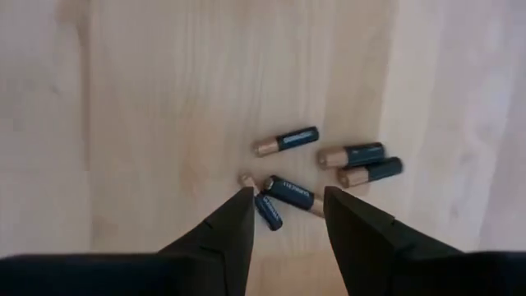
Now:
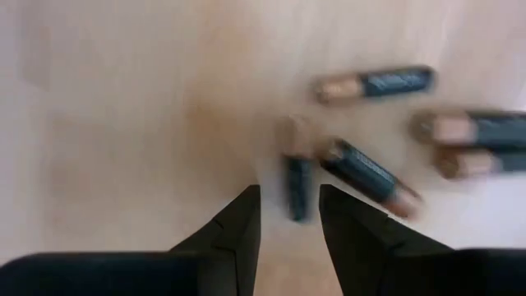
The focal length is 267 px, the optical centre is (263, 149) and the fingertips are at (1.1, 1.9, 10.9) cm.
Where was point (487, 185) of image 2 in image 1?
[372, 188]
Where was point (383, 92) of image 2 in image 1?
[293, 145]
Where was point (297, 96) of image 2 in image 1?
[244, 155]
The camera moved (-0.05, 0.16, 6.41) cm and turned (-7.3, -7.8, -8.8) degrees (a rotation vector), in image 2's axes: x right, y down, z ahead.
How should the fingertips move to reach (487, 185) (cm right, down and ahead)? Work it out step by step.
Same point in image 1: (372, 188)
Lens distortion: small
Without the rotation = (372, 188) rotated by (7.3, 7.8, 8.8) degrees = (410, 175)
Shift in x = 410 − 487 = -77 px
Pixels from centre = 410 − 263 = 147 px
Depth = (focal length × move right − pixels from centre × move ahead) ÷ shift = (267 × (-0.05) − 147 × 6.41) ÷ (-77) = (-13.35 − 942.27) ÷ (-77) = -955.62 ÷ (-77) = 12.4 cm
Right of the camera ≈ 10.6 cm
Down from the camera ≈ 1.7 cm
From the fingertips = (right, down, depth) − fingertips = (10.6, 1.7, 12.4) − (1.1, 1.9, 10.9) = (9.5, -0.2, 1.5) cm
Between the fingers? no
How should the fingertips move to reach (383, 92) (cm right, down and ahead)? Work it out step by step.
Same point in image 1: (293, 145)
Lens distortion: small
Without the rotation = (293, 145) rotated by (7.3, 7.8, 8.8) degrees = (334, 118)
Shift in x = 334 − 383 = -49 px
Pixels from centre = 334 − 263 = 71 px
Depth = (focal length × move right − pixels from centre × move ahead) ÷ shift = (267 × (-0.05) − 71 × 6.41) ÷ (-49) = (-13.35 − 455.11) ÷ (-49) = -468.46 ÷ (-49) = 9.6 cm
Right of the camera = (x − centre x) × depth ÷ focal length = (383 − 263) × 9.6 ÷ 267 = 4.3 cm
Down from the camera = (y − centre y) × depth ÷ focal length = (92 − 149) × 9.6 ÷ 267 = -2.0 cm
From the fingertips = (right, down, depth) − fingertips = (4.3, -2.0, 9.6) − (1.1, 1.9, 10.9) = (3.2, -3.9, -1.3) cm
Between the fingers? no
